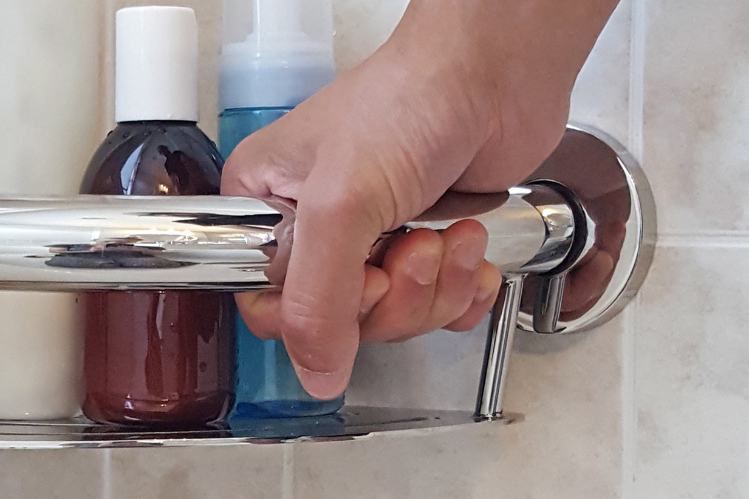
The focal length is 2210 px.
[request] What's the distance from my viewpoint to the foaming soap dispenser @ column 25, row 95? Report lengths in inches.
[reply] 30
[request] Please report the distance between the lens and the brown bottle @ column 155, row 160. Report lengths in inches.
[reply] 29
[request] Tell me how far it is between the brown bottle @ column 155, row 160 and the blue liquid soap bottle @ column 262, row 98. Report lengths in inches.
[reply] 2
[request] what's the gap in depth from pixel column 90, row 249 to the blue liquid soap bottle @ column 262, row 98
Report lengths in inches.
[reply] 4
[request] What's the z-distance of pixel column 389, row 393 from the camera? Report lengths in inches.
[reply] 32
[request] Give me the range from the camera to pixel column 245, row 258. Report lengths in inches.
[reply] 27
[request] Can you tell how far pixel column 721, row 312 is from the camera? Report lengths in inches.
[reply] 30
[request] what's the real distance the foaming soap dispenser @ column 25, row 95 to pixel column 90, row 249
Report lengths in inches.
[reply] 5
